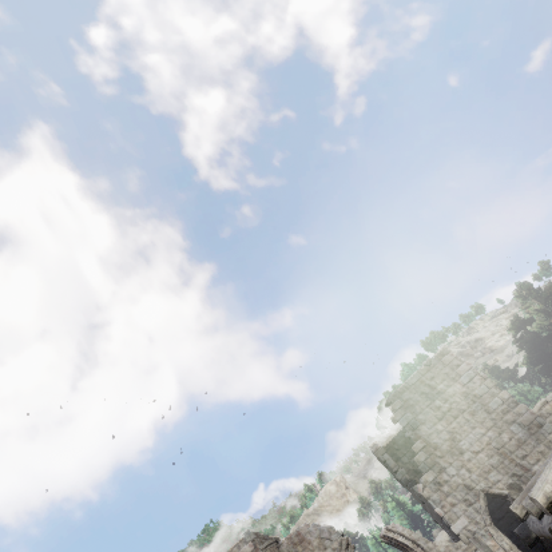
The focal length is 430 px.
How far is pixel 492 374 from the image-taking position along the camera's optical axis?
63058 mm

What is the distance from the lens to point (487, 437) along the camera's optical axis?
1818 centimetres

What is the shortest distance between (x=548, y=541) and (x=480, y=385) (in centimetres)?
1005

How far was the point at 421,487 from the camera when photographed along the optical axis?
17.8 meters

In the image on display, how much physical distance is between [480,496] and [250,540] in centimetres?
1030

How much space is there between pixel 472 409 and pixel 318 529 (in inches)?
351

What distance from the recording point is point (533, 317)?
50.1 meters

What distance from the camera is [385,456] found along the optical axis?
22.8m

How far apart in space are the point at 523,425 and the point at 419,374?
15.9 feet

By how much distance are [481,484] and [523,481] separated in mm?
1554

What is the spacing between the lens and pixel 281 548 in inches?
715

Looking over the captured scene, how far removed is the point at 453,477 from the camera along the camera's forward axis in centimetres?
1764

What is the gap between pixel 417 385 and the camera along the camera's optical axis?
20633 mm

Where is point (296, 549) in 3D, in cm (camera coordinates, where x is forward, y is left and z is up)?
(1793, -92, -1255)

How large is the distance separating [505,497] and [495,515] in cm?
547

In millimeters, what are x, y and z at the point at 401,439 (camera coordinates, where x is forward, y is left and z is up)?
(24508, -7477, -9873)

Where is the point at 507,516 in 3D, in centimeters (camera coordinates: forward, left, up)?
(2051, -1175, -1234)

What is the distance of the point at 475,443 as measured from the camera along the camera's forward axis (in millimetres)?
18197
